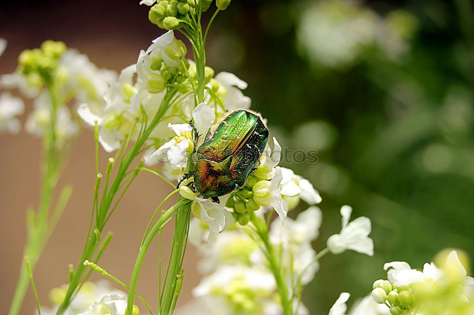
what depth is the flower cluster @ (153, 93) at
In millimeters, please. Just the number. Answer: 115
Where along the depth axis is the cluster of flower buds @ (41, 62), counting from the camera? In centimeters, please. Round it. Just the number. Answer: 16
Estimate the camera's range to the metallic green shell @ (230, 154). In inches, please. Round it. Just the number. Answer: 4
